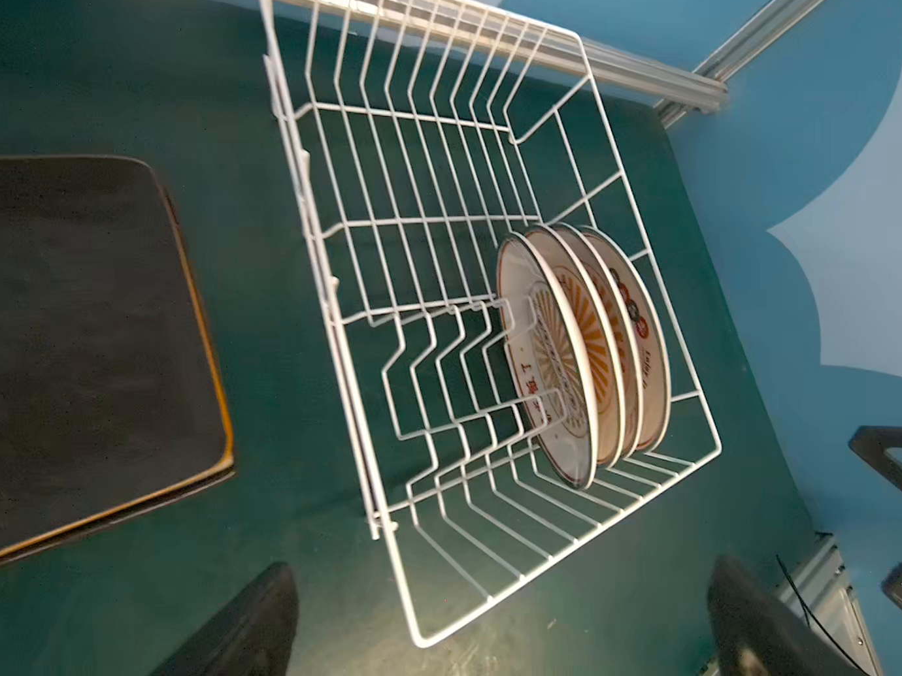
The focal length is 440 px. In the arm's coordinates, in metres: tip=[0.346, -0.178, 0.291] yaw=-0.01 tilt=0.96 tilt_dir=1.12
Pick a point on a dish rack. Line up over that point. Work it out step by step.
Dish rack: pixel (426, 184)
Spot straight below the gripper: (291, 534)
Offset right in the picture ~ 0.078 m
Offset up in the picture ~ 0.304 m
Picture right, in the arm's axes = (cos(yaw), sin(yaw)) = (cos(-0.01), sin(-0.01)) = (1.000, -0.010)
Picture up, in the arm's axes = (-sin(yaw), cos(yaw)) = (0.010, 1.000)
Move = offset right * picture right + offset up * picture up = 0.078 * (1.000, -0.010) + 0.304 * (0.010, 1.000) = (0.081, 0.303) m
New position = tip + move = (0.346, -0.178) + (0.081, 0.303) = (0.427, 0.125) m
Length of the move = sqrt(0.081**2 + 0.303**2) = 0.314 m
Lined up already (within 0.02 m)? 0.314 >= 0.02, so no
